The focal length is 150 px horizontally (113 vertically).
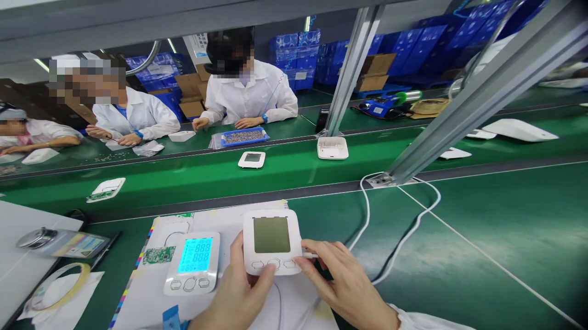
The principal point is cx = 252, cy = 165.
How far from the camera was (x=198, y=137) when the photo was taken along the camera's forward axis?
932 millimetres

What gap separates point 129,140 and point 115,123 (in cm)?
29.3

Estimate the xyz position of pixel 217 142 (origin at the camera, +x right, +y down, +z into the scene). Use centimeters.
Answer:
(-17.0, -14.4, 70.4)

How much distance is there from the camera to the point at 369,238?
30.8cm

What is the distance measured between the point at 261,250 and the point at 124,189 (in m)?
0.55

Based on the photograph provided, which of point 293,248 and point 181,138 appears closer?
point 293,248

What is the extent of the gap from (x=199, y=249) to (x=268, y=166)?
0.37 metres

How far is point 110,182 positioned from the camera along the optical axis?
57.8 cm

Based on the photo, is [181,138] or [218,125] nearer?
[181,138]

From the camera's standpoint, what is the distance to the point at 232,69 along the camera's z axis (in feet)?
1.92

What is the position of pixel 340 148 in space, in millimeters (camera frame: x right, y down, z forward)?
(332, -87, 559)

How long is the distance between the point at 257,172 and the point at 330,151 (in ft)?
0.97

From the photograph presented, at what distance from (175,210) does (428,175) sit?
29.57 inches

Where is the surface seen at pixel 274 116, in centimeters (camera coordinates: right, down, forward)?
(12.3, -36.8, 83.2)

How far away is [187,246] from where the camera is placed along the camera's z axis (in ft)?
1.04

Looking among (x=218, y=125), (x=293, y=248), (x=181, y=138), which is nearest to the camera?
(x=293, y=248)

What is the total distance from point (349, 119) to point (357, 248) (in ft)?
3.14

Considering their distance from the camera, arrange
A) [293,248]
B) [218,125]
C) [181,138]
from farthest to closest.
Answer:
[218,125]
[181,138]
[293,248]

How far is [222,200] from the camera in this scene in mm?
412

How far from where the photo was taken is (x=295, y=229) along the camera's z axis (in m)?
0.25

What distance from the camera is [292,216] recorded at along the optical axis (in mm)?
257

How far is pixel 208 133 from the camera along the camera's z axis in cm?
99.9
